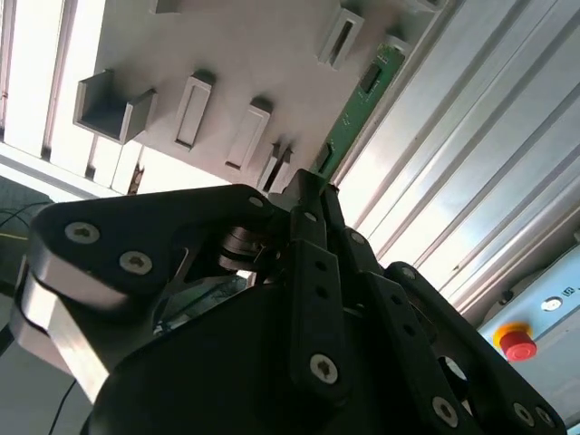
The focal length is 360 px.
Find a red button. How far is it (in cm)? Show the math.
Pixel: (518, 348)
Edges: (511, 332), (524, 358)
Apparent size = √((524 - 511)² + (358 - 332)²) = 29 px
Actual size ≈ 2.7 cm
Depth = focal length × actual size / apparent size = 360 × 2.7 / 29 = 33.5 cm
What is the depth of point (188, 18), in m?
0.248
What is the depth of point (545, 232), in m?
0.333
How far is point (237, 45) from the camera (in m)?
0.256
